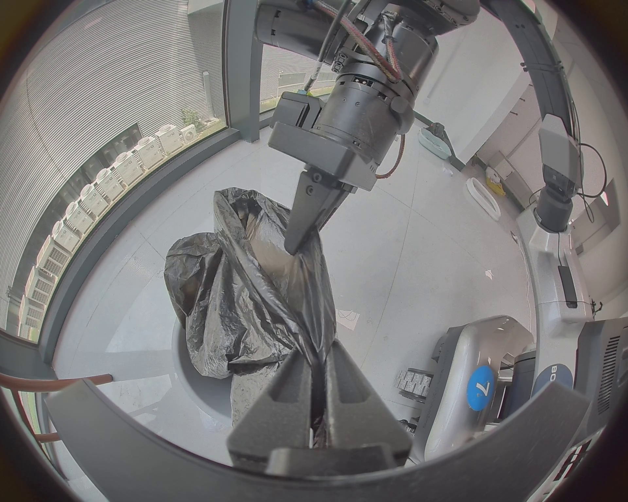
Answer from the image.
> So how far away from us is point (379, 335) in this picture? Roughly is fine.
Point (379, 335) is at a depth of 47 cm.
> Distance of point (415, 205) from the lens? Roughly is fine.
The estimated depth of point (415, 205) from the camera is 79 cm.
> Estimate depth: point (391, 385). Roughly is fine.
Point (391, 385) appears at a camera distance of 41 cm.
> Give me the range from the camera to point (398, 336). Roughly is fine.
From where the picture was taken, point (398, 336) is about 48 cm away.
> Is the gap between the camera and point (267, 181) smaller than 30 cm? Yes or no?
no
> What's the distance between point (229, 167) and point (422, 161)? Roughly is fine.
The Euclidean distance from point (229, 167) to point (422, 161) measures 132 cm.
